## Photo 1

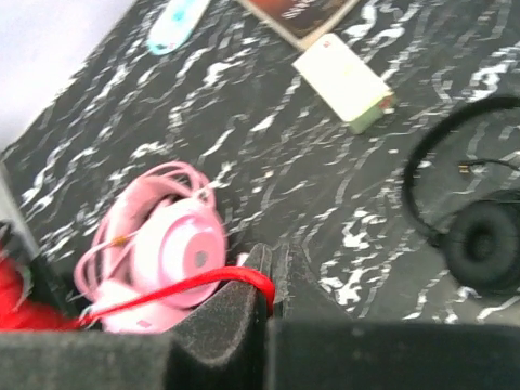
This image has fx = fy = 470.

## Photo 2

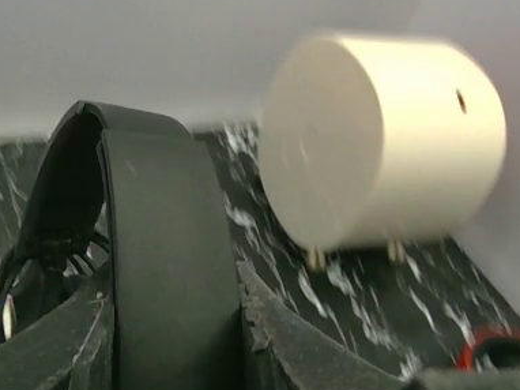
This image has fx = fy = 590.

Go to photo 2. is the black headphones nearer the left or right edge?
Left.
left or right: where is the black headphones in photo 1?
Right.
